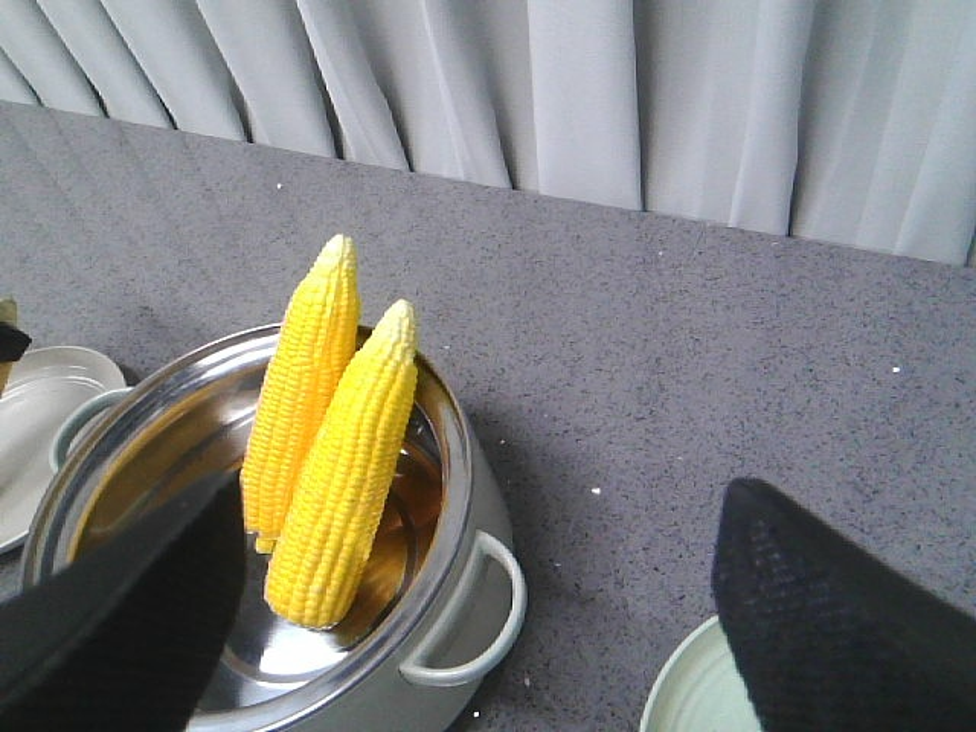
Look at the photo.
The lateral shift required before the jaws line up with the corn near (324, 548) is 0.085m to the left.
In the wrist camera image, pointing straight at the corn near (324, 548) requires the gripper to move down.
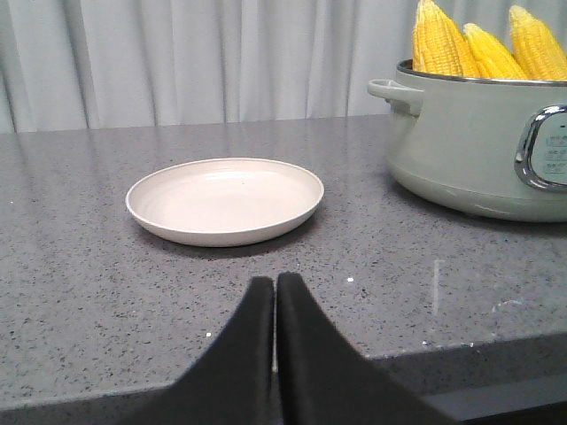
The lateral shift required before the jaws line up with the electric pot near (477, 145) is 0.183m to the right.
